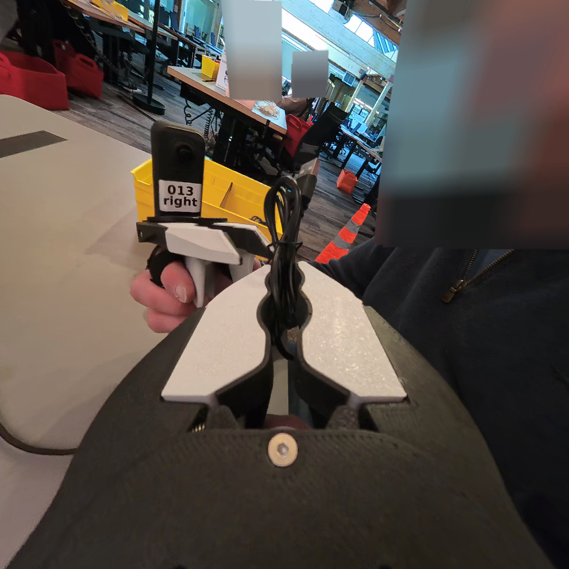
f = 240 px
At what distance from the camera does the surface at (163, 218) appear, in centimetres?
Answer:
20.0 centimetres.
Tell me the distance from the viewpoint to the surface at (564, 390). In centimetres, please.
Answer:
18.0 centimetres.
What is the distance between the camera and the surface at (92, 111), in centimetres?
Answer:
234.6 centimetres.
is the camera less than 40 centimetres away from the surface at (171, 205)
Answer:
Yes.
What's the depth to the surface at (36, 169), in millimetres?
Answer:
450 millimetres.
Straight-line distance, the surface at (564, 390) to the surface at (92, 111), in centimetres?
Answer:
350.1 centimetres.
